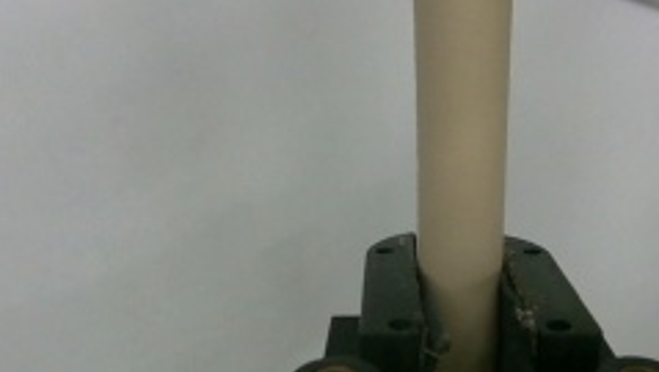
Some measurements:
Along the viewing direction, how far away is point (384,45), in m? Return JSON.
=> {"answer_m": 0.163}
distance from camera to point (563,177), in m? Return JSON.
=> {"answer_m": 0.148}
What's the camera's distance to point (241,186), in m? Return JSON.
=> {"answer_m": 0.151}
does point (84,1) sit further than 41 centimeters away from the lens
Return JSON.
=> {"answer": false}
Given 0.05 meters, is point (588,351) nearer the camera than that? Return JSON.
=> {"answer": false}
